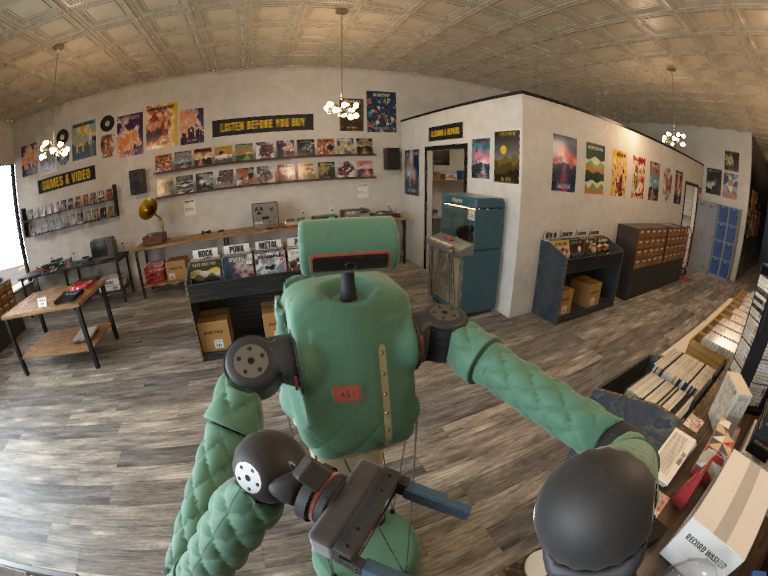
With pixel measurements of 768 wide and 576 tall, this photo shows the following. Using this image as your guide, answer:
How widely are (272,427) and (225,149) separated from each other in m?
4.75

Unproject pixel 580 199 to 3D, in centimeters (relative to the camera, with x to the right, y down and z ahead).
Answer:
(264.7, -119.2, 395.4)

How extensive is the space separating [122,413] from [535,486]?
3.28 meters

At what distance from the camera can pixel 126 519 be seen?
1316mm

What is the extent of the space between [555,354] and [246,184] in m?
5.30

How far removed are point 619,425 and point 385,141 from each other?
634.6 centimetres

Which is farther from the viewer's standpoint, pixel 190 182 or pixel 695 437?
pixel 190 182

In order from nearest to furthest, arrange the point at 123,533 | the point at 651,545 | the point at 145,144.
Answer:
the point at 651,545 < the point at 123,533 < the point at 145,144

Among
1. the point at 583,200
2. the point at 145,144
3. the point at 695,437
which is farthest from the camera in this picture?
the point at 145,144

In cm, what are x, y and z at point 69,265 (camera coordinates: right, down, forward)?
(-537.0, -38.4, 404.5)

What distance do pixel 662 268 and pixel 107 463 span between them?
8018mm

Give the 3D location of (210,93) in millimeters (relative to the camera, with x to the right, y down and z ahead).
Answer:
(-2958, -3316, 4621)

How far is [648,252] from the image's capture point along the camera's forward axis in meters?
4.41

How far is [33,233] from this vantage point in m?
3.88

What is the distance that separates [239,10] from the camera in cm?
262.9

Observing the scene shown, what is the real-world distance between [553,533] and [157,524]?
2.27 metres

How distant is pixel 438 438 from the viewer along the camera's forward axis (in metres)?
2.23

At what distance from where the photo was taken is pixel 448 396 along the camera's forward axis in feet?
8.80

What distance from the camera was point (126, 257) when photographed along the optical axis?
4851 mm

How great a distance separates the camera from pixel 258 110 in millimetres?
5045

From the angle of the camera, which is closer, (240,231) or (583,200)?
(583,200)

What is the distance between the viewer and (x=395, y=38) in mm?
3961

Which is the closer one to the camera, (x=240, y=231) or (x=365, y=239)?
(x=365, y=239)
